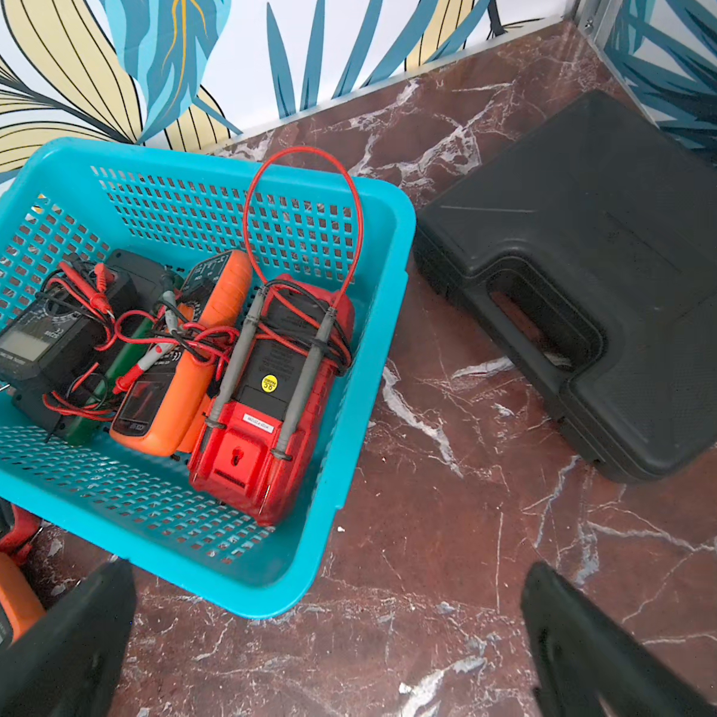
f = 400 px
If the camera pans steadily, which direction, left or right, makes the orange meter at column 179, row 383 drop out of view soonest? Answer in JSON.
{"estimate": "right"}
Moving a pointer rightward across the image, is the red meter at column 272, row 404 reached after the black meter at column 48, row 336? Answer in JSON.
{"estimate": "yes"}
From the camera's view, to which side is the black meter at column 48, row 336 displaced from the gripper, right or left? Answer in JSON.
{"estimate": "left"}
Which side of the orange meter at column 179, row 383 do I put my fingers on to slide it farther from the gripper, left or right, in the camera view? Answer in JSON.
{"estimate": "right"}
